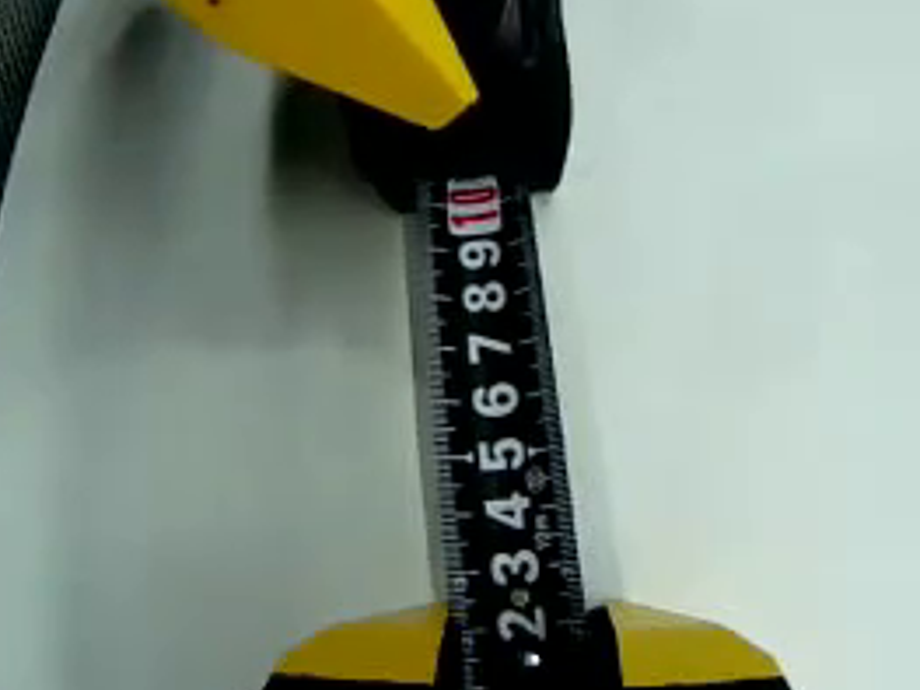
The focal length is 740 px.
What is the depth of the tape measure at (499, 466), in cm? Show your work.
True size ≈ 2.4 cm
Opposite edges: (424, 476), (563, 458)
Size in the image = sqrt((563 - 424)^2 + (476 - 458)^2) = 140 px
Distance from the camera = focal length * true size / size in the image = 740 * 2.4 / 140 = 12.7 cm
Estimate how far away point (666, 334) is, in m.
0.15
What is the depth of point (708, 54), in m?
0.17
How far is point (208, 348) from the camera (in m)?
0.15
